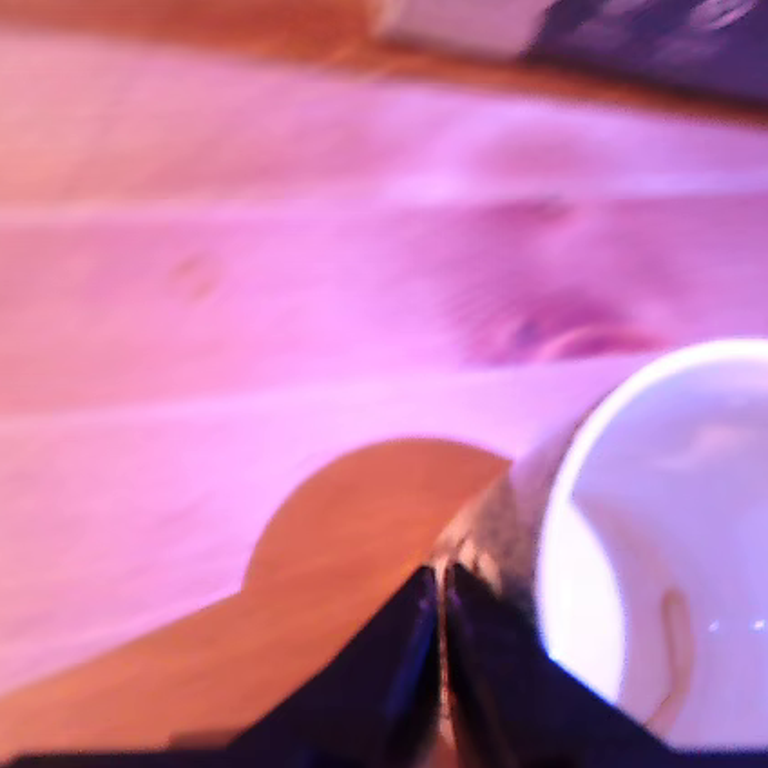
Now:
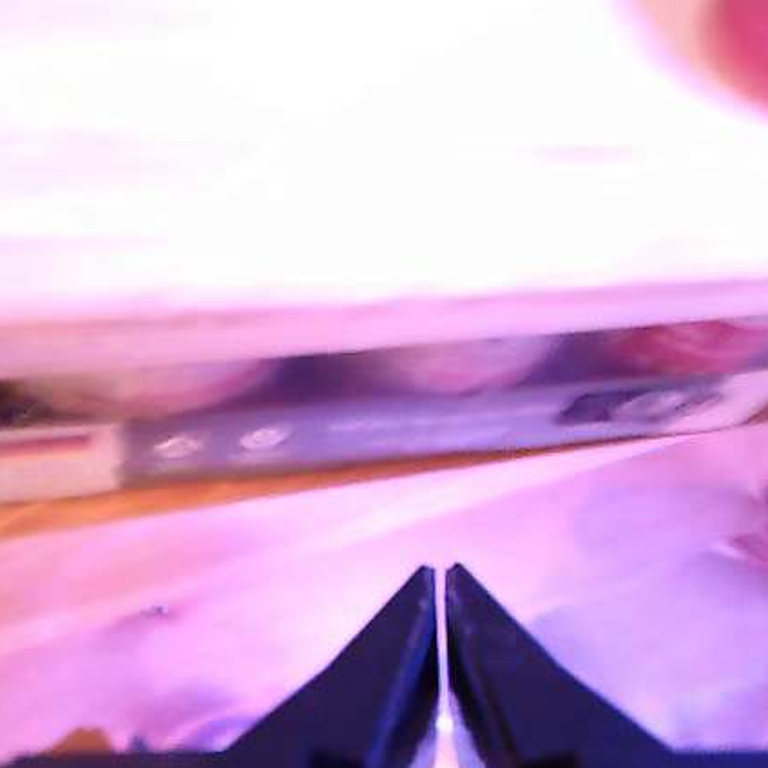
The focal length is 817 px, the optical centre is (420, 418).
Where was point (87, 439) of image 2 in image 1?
out of view
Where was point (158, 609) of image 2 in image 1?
[546, 201]
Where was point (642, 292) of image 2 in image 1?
out of view
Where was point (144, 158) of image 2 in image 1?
out of view
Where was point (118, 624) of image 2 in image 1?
[506, 203]
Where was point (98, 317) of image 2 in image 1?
out of view
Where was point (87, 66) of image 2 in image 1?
out of view
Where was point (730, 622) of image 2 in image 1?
out of view
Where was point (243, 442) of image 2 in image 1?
[691, 11]
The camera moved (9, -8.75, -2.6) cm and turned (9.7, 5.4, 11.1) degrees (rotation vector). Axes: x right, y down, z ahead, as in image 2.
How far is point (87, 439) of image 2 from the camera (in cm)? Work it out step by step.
Same point in image 1: out of view, so can't triangulate
Depth by eye ≈ 24.2 cm
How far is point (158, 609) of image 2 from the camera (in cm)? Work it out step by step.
Same point in image 1: (546, 201)
Lens distortion: small
Without the rotation = (546, 201) rotated by (-9.7, -5.4, -11.1) degrees = (436, 332)
Parallax in x = 436 − 158 = 278 px
Pixels from centre = 436 − 420 = 16 px
Depth = (focal length × move right − pixels from centre × move ahead) / parallax = (817 × 9 − 16 × (-2.6)) / 278 = (7353 − (-41.6)) / 278 = 7394.6 / 278 = 26.6 cm
